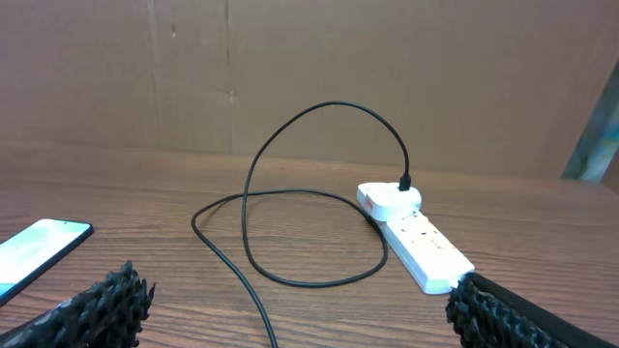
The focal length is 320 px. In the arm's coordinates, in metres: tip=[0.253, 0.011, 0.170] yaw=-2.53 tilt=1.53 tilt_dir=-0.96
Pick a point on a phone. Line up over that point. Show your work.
Phone: pixel (40, 246)
Spot straight below the gripper: below the picture
Offset right in the picture: about -0.296 m
Offset up in the picture: about 0.207 m
Picture right, in the arm's axes = (cos(yaw), sin(yaw)) = (cos(-2.53), sin(-2.53)) = (-0.819, -0.574)
Picture up, in the arm's axes = (-sin(yaw), cos(yaw)) = (0.574, -0.819)
Move = offset right * picture right + offset up * picture up = -0.296 * (-0.819, -0.574) + 0.207 * (0.574, -0.819) = (0.361, 0.000) m
New position = tip + move = (0.253, 0.011) + (0.361, 0.000) = (0.614, 0.011) m
Distance to move = sqrt(0.361^2 + 0.000^2) = 0.361 m
Lined up before moving (within 0.02 m)? 0.361 >= 0.02, so no
